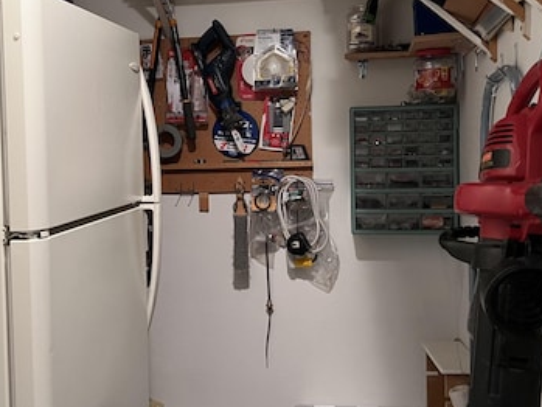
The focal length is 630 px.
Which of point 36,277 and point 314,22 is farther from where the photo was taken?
point 314,22

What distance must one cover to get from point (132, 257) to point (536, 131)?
1.16m

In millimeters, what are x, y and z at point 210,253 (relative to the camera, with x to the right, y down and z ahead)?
(-264, 215, 2695)

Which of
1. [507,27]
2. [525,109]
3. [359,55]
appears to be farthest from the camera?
[359,55]

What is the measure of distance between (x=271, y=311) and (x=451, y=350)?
0.74m

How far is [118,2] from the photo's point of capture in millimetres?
2632

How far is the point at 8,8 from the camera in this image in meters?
1.23

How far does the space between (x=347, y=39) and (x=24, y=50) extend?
5.08 ft

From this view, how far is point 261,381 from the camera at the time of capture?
2734 mm

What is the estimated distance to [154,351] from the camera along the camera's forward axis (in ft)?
9.11

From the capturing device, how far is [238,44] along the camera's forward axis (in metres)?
2.58

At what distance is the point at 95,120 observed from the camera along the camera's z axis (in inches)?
61.6

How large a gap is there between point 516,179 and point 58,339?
0.99 metres

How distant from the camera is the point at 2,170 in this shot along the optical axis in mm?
1265

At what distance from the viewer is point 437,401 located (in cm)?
232

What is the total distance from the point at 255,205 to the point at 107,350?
1.08 metres

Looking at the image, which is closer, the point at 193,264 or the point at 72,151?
the point at 72,151

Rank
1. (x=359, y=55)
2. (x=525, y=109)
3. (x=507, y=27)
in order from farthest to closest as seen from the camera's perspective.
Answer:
1. (x=359, y=55)
2. (x=507, y=27)
3. (x=525, y=109)

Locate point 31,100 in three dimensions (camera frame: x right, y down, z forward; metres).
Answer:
(-0.50, -0.21, 1.26)

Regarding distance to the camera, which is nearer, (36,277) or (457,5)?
(36,277)

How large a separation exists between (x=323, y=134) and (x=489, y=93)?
2.78 ft

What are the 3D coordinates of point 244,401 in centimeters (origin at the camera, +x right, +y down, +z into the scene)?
(-12, 85, 275)

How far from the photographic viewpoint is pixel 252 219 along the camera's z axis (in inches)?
104
